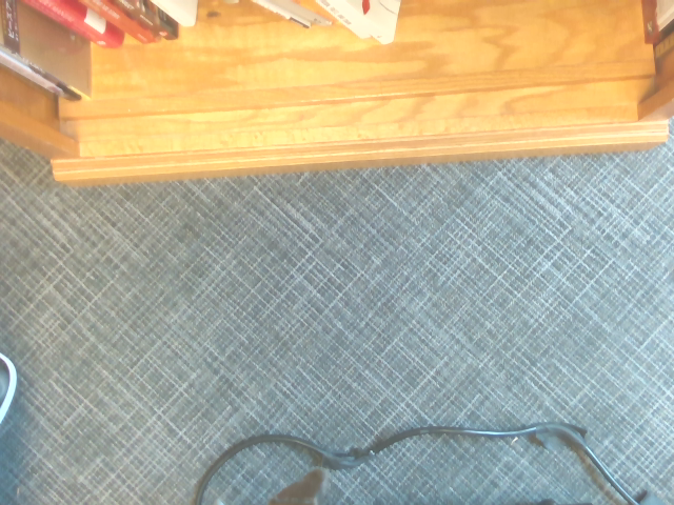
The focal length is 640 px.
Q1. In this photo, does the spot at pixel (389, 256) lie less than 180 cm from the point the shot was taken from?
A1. yes

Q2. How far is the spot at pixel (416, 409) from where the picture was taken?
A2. I'd say 93.4 cm.

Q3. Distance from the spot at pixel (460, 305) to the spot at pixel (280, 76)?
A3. About 41.5 cm.

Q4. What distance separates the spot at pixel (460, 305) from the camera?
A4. That's 94.0 cm.

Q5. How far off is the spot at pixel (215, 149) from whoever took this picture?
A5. I'd say 86.4 cm.

